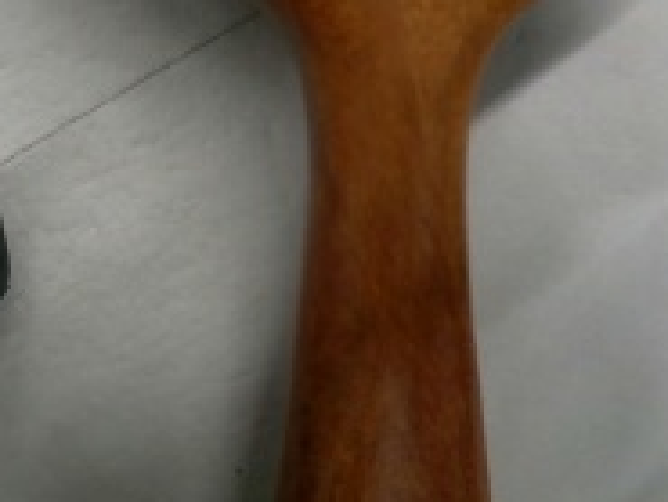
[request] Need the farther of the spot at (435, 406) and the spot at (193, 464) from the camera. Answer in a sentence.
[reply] Of the two, the spot at (435, 406) and the spot at (193, 464), the farther is the spot at (193, 464).
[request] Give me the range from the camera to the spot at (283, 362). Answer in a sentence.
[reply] The range from the camera to the spot at (283, 362) is 4.2 in.
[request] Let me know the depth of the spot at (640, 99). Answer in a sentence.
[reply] From where the picture was taken, the spot at (640, 99) is about 4.5 in away.
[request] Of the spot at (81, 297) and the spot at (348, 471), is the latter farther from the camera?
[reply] no
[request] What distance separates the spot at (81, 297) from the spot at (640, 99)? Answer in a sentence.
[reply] In the real scene, the spot at (81, 297) and the spot at (640, 99) are separated by 3.3 in, point to point.
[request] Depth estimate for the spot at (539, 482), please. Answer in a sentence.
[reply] The estimated depth of the spot at (539, 482) from the camera is 4.4 in.
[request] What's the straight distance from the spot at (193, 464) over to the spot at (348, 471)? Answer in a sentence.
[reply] A straight line from the spot at (193, 464) to the spot at (348, 471) would be 1.4 in long.
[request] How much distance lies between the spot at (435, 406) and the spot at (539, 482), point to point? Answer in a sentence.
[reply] Between the spot at (435, 406) and the spot at (539, 482), the distance is 1.7 in.
